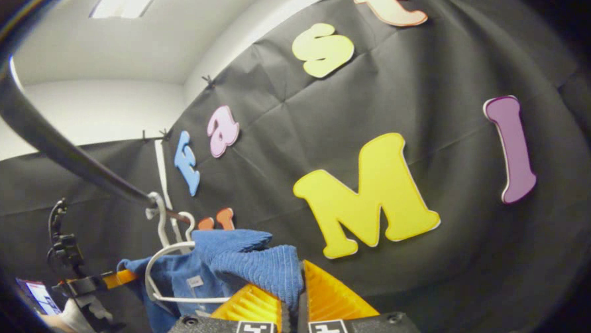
Q1. What is the direct line distance between the spot at pixel (226, 144) and the spot at pixel (394, 38)? (Unit: cm) Reply in plain English.
A1. Roughly 79.9 cm.

Q2. quick check: the spot at pixel (372, 255) or the spot at pixel (171, 233) closer to cam? Reply in plain English.
A2. It looks like the spot at pixel (372, 255) is nearer.

Q3. the spot at pixel (226, 144) or the spot at pixel (170, 225) nearer to camera
Reply in plain English.
A3. The spot at pixel (226, 144) is closest.

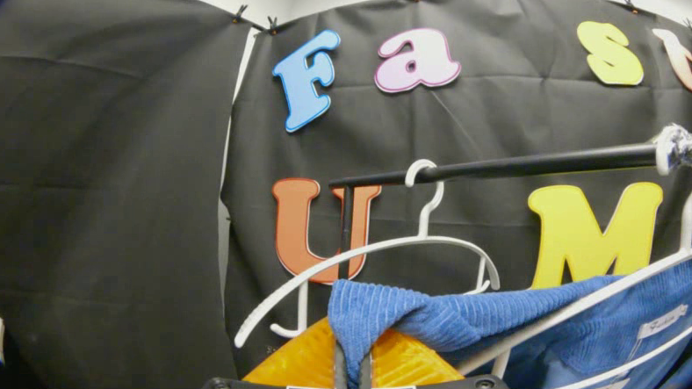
Q4. What is the direct line distance between the black rail at (541, 165) and the spot at pixel (424, 166)? (Unit: cm) Reply in plain English.
A4. Roughly 11.7 cm.

Q5. quick check: the black rail at (541, 165) or the spot at pixel (173, 226) closer to cam? Reply in plain English.
A5. It looks like the black rail at (541, 165) is nearer.

Q6. the spot at pixel (424, 166) or the spot at pixel (300, 82) nearer to camera
Reply in plain English.
A6. The spot at pixel (424, 166) is closest.

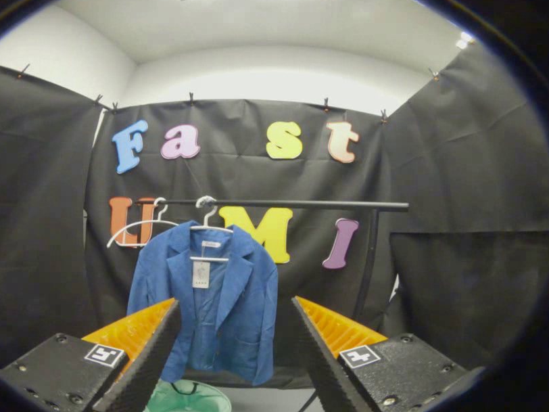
Q7. What is the direct line distance between the spot at pixel (328, 281) and the blue jacket at (213, 306)? (Unit: cm) Reply in plain English.
A7. Roughly 70.0 cm.

Q8. quick check: the blue jacket at (213, 306) or the black rail at (288, 203) closer to cam? Reply in plain English.
A8. It looks like the black rail is nearer.

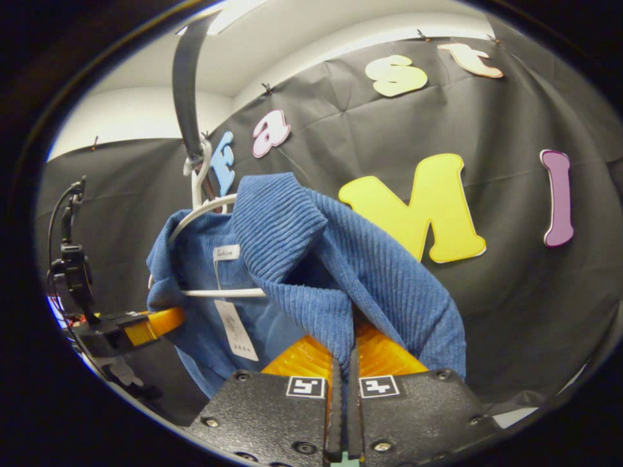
Q9. What is the direct line distance between the spot at pixel (309, 296) and the spot at pixel (457, 159)? (Unit: cm) Reply in plain English.
A9. Roughly 52.4 cm.

Q10. quick check: the spot at pixel (309, 296) or the spot at pixel (428, 168) closer to cam? Reply in plain English.
A10. It looks like the spot at pixel (309, 296) is nearer.

